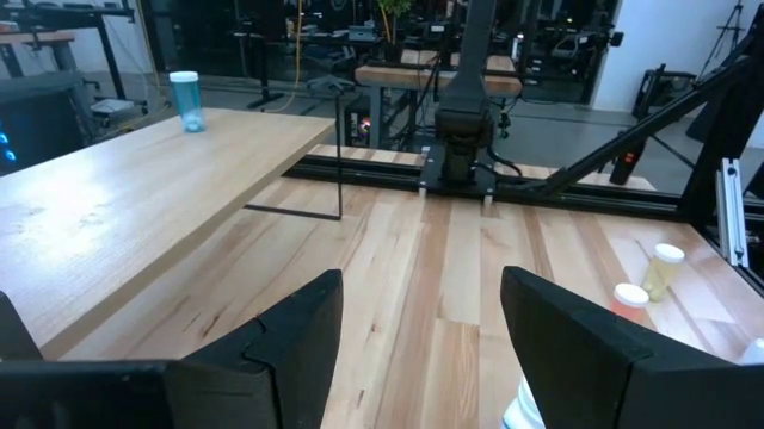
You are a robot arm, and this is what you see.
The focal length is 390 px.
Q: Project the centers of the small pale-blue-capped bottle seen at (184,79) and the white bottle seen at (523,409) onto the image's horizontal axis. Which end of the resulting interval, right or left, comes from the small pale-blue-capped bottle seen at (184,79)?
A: left
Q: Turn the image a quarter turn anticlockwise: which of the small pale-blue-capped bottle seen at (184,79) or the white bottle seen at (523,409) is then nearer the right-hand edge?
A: the white bottle
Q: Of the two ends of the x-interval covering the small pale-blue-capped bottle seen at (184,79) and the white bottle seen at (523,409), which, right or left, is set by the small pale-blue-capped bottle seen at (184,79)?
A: left
